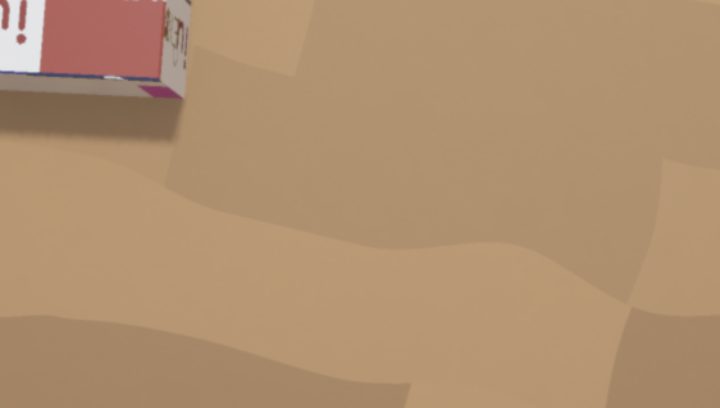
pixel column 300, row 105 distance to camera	55.8 centimetres
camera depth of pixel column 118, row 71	52.7 centimetres
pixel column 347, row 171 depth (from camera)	55.4 centimetres
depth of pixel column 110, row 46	52.8 centimetres
